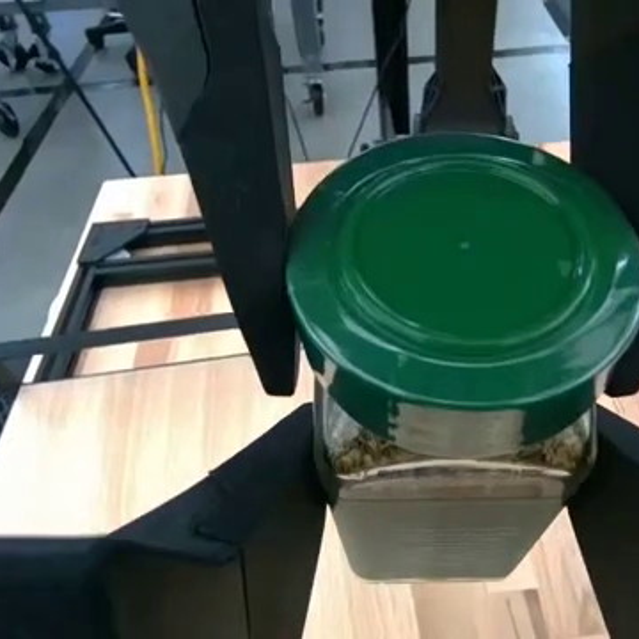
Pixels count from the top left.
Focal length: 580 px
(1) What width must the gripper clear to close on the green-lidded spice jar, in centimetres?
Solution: Approx. 3.5 cm.
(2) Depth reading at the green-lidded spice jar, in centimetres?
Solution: Approx. 6.7 cm.
